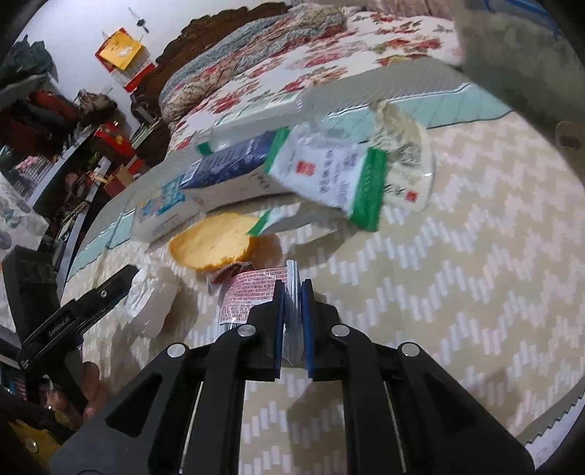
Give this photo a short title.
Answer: Gripper over a cluttered table
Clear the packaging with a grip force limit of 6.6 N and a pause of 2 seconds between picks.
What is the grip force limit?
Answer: 6.6 N
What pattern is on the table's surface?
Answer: It has a pale repeating pattern of small pinkish-tan marks.
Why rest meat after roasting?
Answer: To keep it juicy
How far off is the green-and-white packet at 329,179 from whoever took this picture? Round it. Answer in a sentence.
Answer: The depth at the green-and-white packet at 329,179 is 16 centimeters.
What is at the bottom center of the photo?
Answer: It is a black robotic gripper with two jaws.
